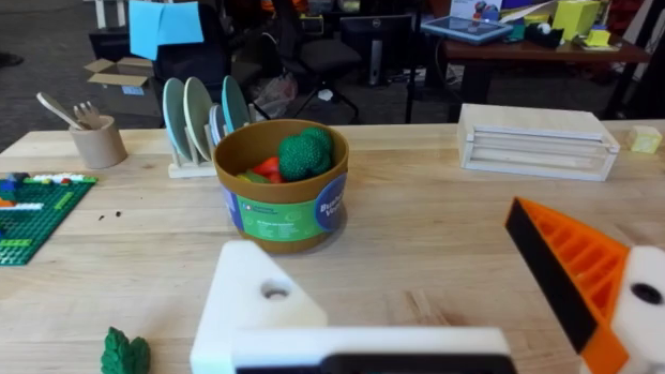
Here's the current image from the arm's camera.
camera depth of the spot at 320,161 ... 41 cm.
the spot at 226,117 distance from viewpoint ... 49 cm.
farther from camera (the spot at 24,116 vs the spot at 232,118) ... The spot at 24,116.
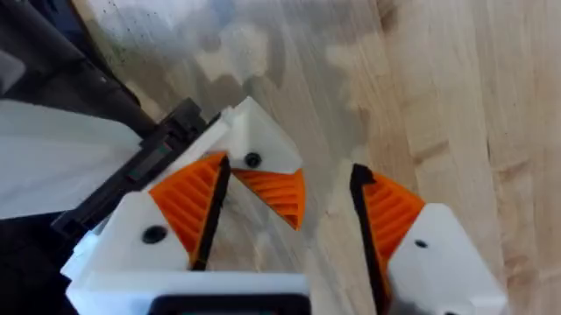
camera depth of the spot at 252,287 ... 10 cm.
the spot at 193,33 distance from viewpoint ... 33 cm.
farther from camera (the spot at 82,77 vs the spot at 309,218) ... The spot at 309,218.
